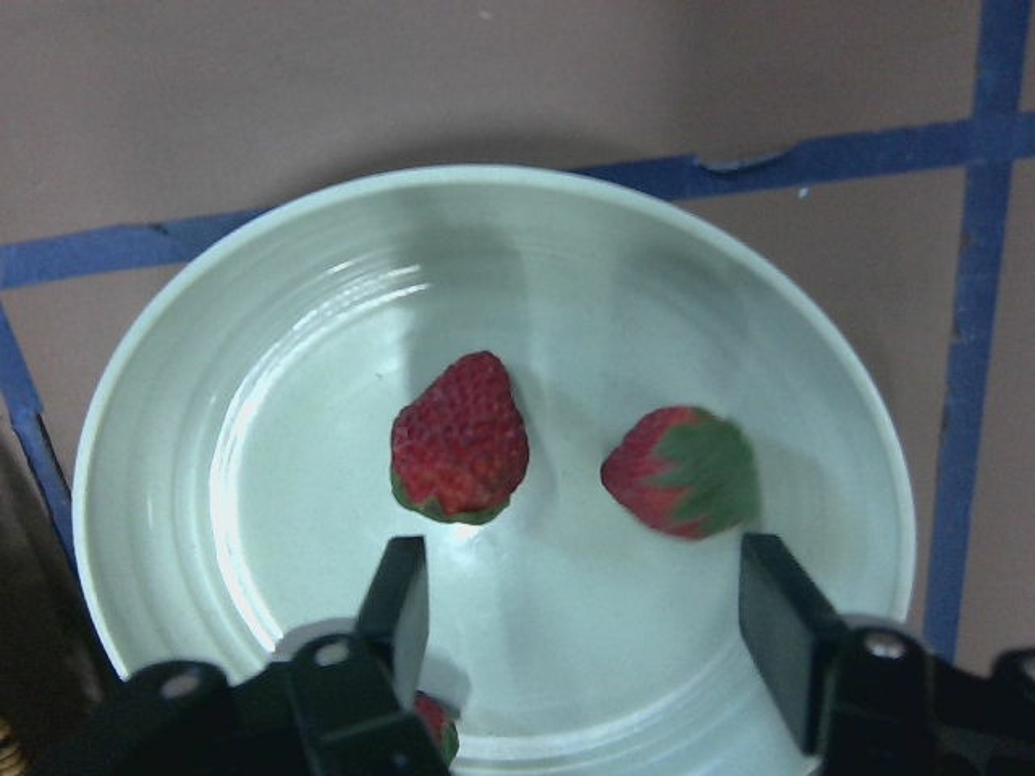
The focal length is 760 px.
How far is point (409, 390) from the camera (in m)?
0.184
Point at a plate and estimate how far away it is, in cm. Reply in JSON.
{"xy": [227, 484], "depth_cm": 19.3}
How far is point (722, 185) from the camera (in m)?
0.169
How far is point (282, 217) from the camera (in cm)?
15.0
